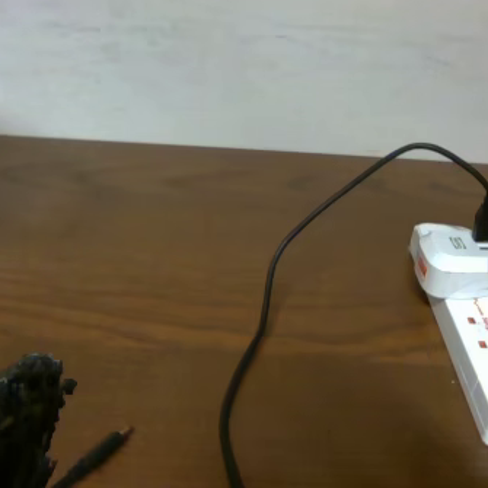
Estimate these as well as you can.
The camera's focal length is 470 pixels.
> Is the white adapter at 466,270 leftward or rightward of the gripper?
right
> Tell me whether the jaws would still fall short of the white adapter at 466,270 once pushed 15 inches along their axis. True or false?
false
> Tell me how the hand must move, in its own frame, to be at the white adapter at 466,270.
5.2 inches right, 3.9 inches down, 8.8 inches forward
